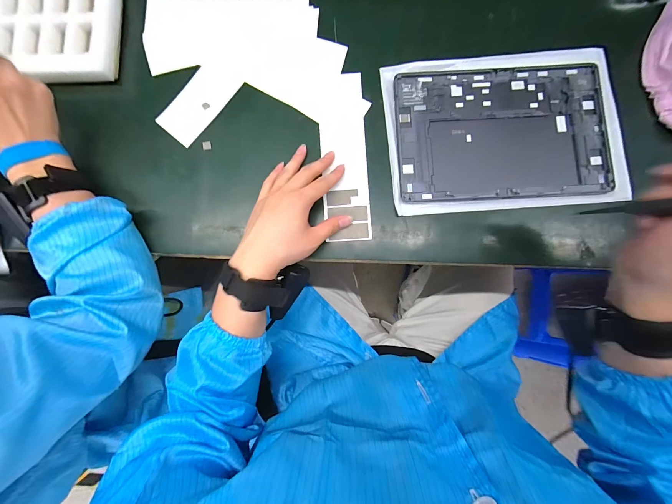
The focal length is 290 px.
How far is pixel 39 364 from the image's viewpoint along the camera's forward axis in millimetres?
246

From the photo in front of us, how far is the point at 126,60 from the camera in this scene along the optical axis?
39.6cm

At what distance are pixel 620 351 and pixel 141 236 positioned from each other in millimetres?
527

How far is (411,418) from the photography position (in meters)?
0.276

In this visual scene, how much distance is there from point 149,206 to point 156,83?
0.171 m

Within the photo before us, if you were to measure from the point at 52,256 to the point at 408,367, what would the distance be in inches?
15.80

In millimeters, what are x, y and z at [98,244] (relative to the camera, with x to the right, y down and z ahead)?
(-254, -8, 309)

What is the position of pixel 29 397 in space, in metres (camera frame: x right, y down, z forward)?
(-0.242, 0.115, 0.228)

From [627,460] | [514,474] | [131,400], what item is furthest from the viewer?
[131,400]

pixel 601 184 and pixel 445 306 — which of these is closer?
pixel 601 184

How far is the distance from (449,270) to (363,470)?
17.04 inches

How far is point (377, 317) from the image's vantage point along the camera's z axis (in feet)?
3.483

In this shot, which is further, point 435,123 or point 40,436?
point 435,123

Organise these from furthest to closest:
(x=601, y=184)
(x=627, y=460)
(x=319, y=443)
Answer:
(x=601, y=184)
(x=627, y=460)
(x=319, y=443)

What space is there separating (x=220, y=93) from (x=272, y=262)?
9.79 inches

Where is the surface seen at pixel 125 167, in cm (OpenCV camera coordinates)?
(-27.5, -11.0, 37.6)

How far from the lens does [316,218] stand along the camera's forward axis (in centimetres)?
36.0

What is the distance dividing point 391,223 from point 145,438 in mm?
348

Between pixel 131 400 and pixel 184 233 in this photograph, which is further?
pixel 131 400

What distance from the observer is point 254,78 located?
1.258ft

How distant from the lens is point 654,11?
375 millimetres

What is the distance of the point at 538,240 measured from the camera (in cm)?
35.9

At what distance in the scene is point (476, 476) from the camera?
0.203 meters
